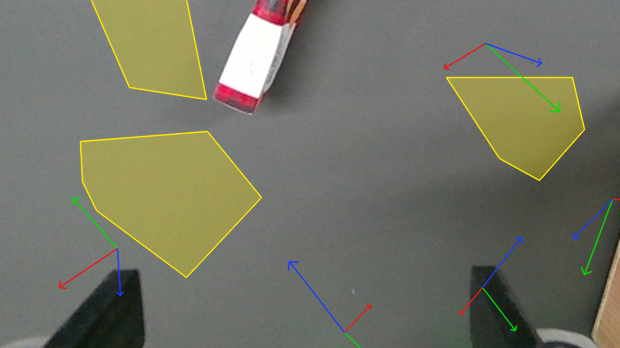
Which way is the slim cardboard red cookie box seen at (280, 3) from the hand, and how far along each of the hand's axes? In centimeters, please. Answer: left: 4.6, up: 7.3 and forward: 39.8
